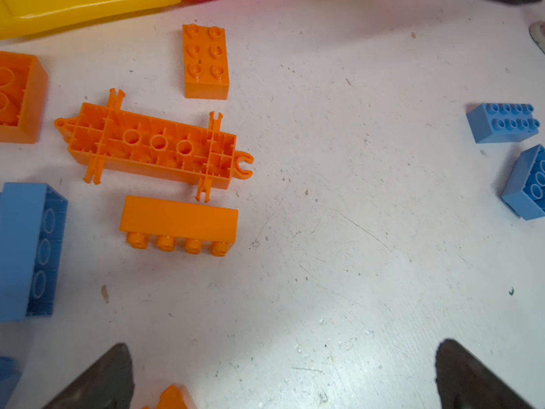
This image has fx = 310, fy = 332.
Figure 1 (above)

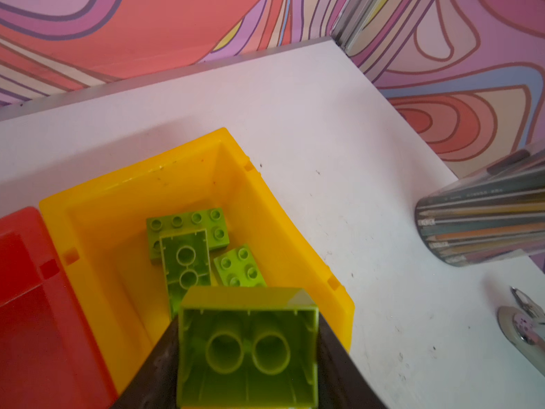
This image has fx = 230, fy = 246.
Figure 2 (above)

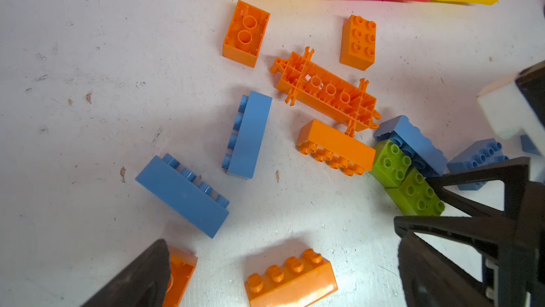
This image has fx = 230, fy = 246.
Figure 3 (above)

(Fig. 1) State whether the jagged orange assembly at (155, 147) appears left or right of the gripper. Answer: Left
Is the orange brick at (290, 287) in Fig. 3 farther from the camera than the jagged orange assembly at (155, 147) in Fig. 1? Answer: No
